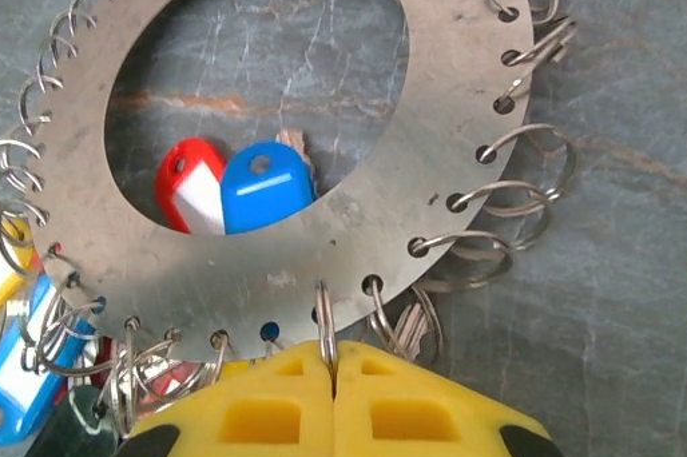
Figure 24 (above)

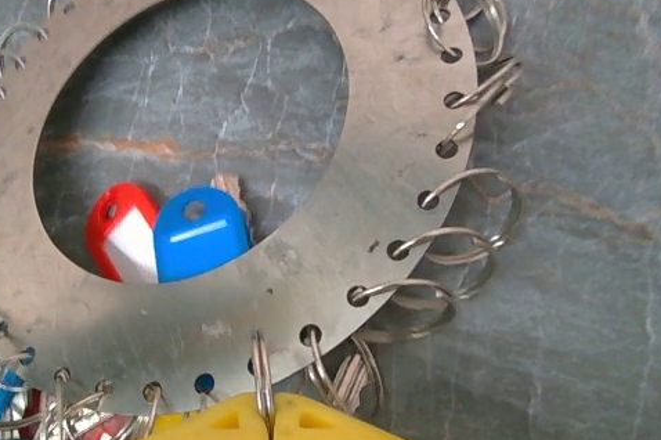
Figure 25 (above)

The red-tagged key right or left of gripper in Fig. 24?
left
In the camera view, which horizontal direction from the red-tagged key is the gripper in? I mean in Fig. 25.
right
